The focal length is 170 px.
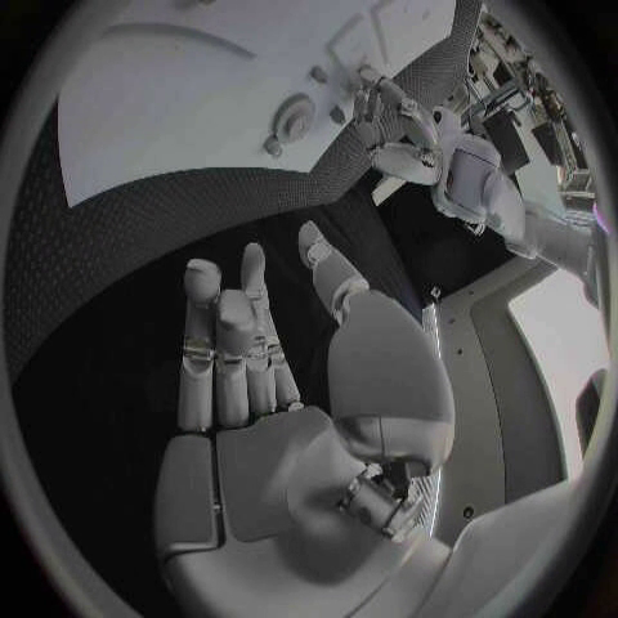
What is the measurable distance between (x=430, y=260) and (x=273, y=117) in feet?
12.314

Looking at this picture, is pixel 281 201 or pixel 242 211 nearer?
pixel 242 211

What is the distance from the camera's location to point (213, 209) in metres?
0.232

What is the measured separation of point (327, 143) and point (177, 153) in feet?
0.914

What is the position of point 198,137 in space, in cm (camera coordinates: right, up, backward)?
(-10.2, 13.4, -11.8)

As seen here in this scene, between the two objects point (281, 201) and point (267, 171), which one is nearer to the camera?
point (267, 171)

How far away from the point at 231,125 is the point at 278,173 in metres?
0.156

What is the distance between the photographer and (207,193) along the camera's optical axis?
197mm

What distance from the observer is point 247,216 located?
332mm

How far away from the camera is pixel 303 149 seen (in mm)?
259

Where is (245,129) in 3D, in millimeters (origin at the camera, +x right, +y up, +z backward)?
(-67, 164, -150)

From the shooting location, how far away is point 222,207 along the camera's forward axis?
0.248 m

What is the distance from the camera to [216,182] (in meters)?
0.193

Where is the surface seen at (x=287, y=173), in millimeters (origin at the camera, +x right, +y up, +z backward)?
(-32, 213, -300)

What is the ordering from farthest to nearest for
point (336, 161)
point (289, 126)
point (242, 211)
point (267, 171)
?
point (336, 161)
point (242, 211)
point (267, 171)
point (289, 126)

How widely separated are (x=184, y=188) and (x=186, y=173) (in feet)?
0.064

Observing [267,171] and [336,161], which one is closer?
[267,171]

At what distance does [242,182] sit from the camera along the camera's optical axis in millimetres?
232

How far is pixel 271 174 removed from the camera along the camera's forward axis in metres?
0.267

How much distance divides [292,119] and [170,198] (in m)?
0.164

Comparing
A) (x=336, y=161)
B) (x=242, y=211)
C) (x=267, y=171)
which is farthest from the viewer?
(x=336, y=161)

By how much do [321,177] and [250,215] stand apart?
0.219 meters

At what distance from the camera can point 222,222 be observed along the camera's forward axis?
0.921 ft
